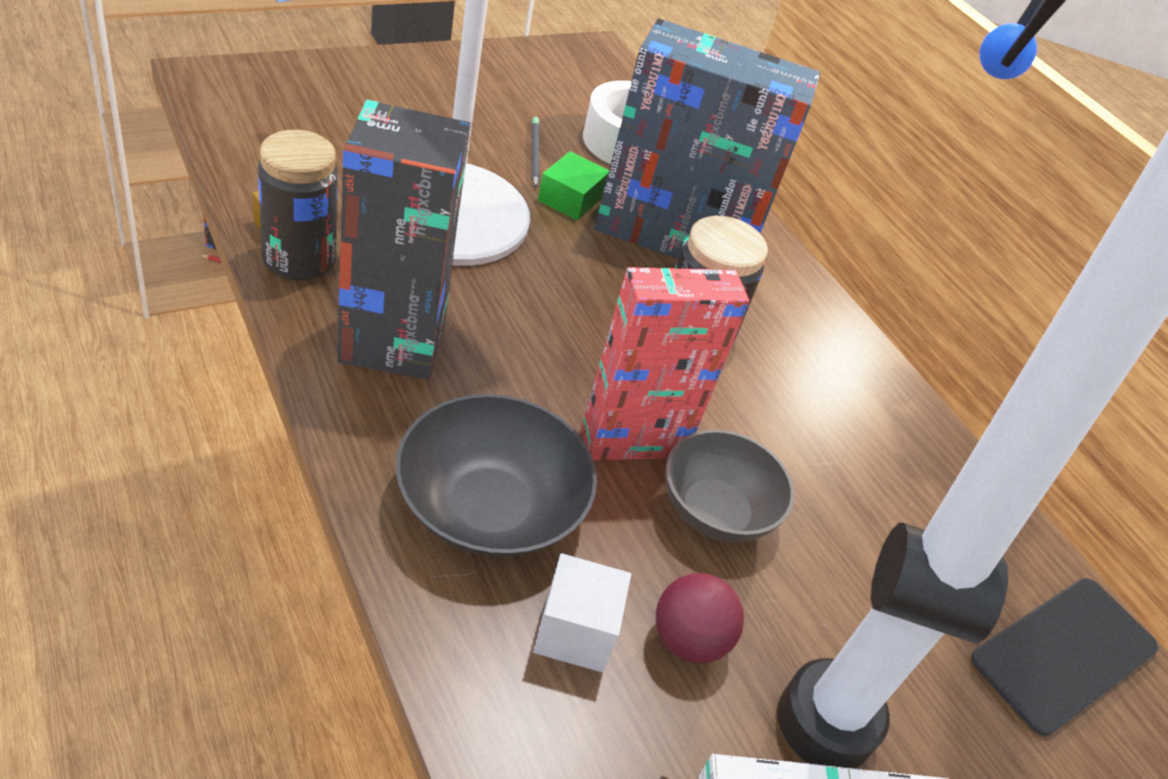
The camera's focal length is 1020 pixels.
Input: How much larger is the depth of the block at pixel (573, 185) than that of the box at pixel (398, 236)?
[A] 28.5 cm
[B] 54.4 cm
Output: A
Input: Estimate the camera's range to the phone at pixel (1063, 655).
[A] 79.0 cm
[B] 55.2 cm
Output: A
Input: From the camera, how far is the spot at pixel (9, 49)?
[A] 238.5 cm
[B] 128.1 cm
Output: A
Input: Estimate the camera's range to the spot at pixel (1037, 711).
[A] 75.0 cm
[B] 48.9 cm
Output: A
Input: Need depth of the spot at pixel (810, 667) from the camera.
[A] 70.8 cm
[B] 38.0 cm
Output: A
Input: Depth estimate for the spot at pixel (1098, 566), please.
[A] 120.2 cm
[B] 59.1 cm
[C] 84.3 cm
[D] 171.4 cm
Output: A
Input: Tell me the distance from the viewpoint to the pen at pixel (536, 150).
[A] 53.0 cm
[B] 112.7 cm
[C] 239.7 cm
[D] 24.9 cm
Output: B
